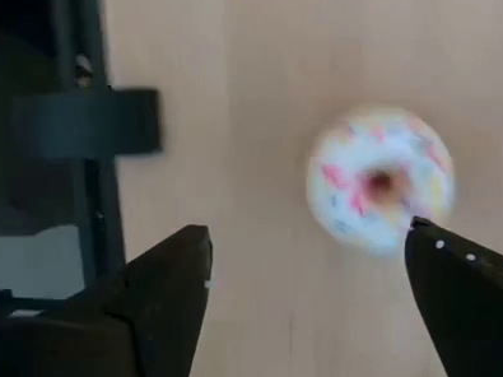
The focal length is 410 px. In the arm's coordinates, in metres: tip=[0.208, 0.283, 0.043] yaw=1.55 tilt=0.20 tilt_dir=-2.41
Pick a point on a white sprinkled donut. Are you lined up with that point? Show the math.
White sprinkled donut: at (380, 178)
Going straight down, the gripper lands at: (313, 200)
Error right in the image ≈ 0.021 m
Error up in the image ≈ 0.007 m
Image right, in the arm's axes = (cos(yaw), sin(yaw)) = (cos(1.55), sin(1.55)) = (0.021, 1.000)
Image up, in the arm's axes = (-sin(yaw), cos(yaw)) = (-1.000, 0.021)
Move = error right * image right + error up * image up = 0.021 * (0.021, 1.000) + 0.007 * (-1.000, 0.021) = (-0.007, 0.021) m
Target = tip + move = (0.208, 0.283) + (-0.007, 0.021) = (0.201, 0.304) m
Length of the move = sqrt((-0.007)^2 + 0.021^2) = 0.022 m
Lined up (within 0.02 m)? 0.022 >= 0.02, so no
